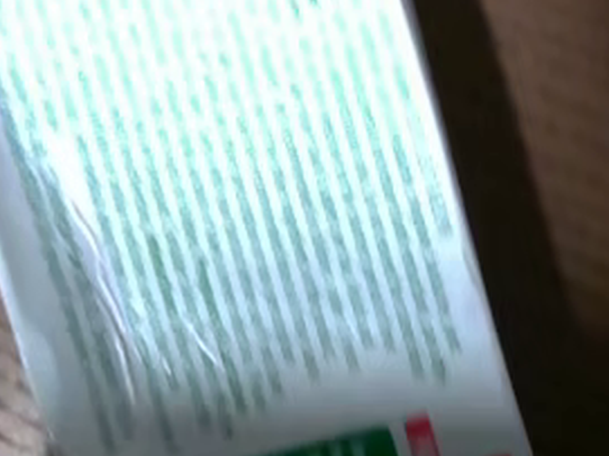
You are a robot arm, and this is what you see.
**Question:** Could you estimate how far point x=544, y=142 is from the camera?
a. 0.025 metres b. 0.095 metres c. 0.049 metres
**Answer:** b

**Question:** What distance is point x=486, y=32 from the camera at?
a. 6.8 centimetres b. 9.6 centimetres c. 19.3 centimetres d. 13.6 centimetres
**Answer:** b

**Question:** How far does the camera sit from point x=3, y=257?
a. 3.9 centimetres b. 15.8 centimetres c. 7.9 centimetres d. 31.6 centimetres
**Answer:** c

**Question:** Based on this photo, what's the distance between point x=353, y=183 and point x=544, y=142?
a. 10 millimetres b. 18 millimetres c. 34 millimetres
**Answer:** c

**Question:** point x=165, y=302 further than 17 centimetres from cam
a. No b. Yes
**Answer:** a

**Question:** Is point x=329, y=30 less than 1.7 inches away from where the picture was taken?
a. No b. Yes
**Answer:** a

